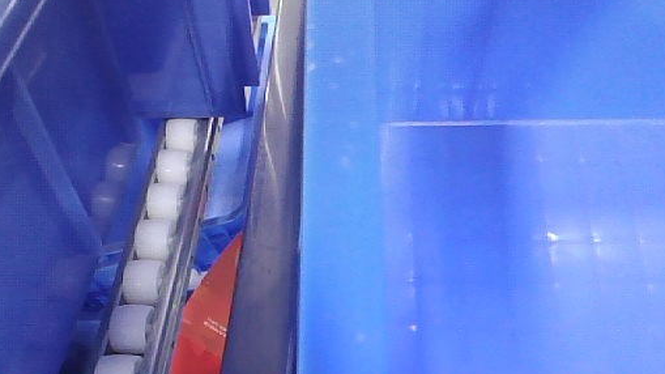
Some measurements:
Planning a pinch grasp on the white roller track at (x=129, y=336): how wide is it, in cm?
2.4 centimeters.
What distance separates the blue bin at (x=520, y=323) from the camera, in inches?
11.2 inches.
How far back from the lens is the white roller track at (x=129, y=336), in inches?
16.0 inches.
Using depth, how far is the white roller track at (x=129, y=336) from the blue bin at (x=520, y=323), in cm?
24.4 centimeters.
